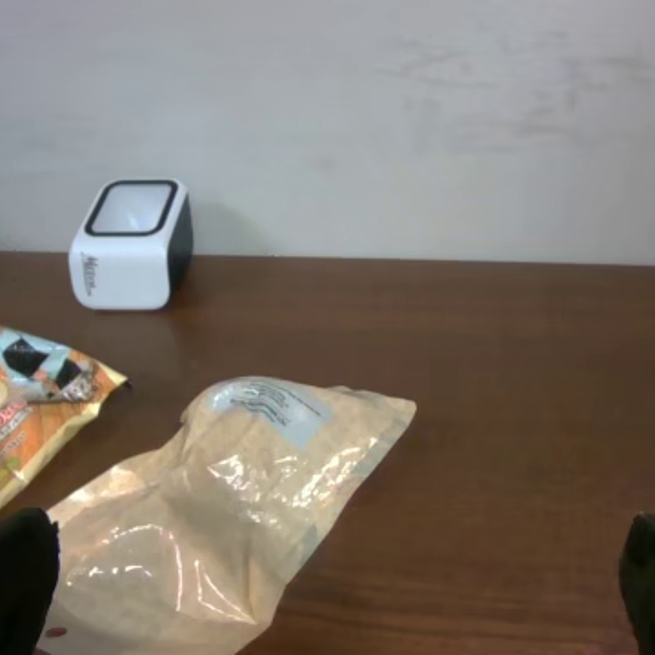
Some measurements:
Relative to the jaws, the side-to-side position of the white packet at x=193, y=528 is 7 centimetres to the left.
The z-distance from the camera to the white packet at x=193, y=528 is 29 centimetres.
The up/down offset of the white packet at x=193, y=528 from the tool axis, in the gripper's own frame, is 14 centimetres down.
